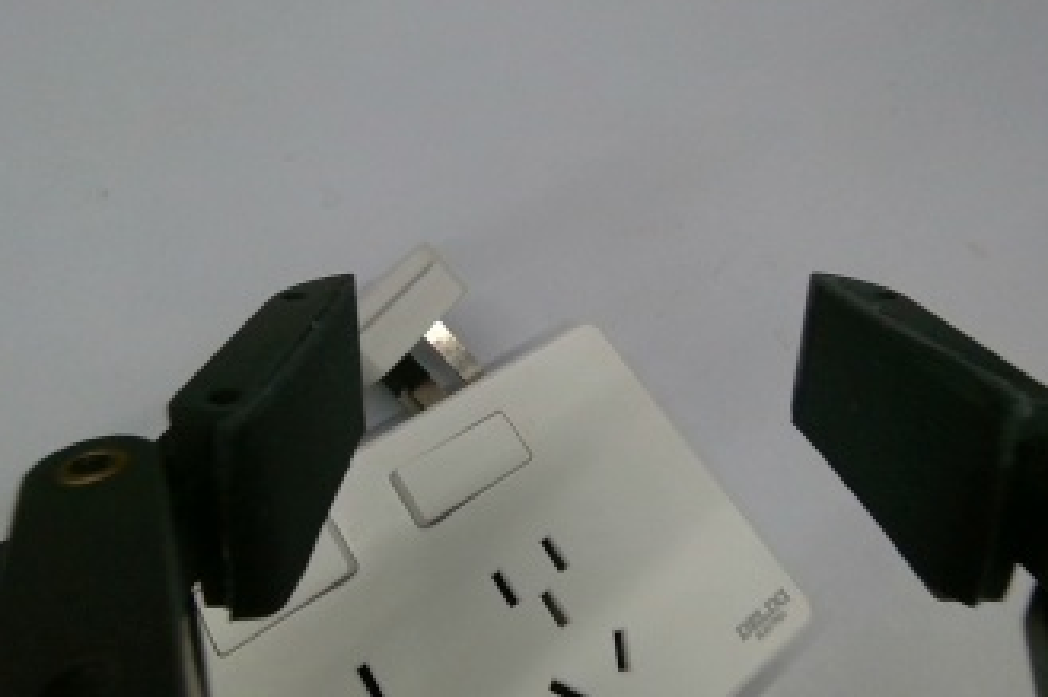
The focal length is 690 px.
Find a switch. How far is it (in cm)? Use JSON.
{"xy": [457, 463], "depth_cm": 15.3}
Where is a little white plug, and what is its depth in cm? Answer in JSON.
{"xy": [418, 323], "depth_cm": 16.1}
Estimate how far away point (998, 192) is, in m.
0.25
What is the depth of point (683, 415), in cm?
19.2
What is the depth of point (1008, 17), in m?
0.31
